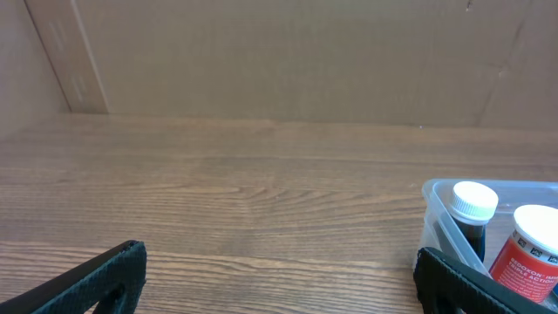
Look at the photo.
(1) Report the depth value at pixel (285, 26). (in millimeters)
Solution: About 518mm.
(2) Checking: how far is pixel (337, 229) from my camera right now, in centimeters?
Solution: About 33.7cm.
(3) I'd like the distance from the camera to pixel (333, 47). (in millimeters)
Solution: About 532mm.
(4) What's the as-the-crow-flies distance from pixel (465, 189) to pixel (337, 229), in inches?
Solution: About 6.1in.
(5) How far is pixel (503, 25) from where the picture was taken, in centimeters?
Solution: About 49.6cm.
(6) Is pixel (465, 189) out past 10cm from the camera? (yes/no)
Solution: Yes.
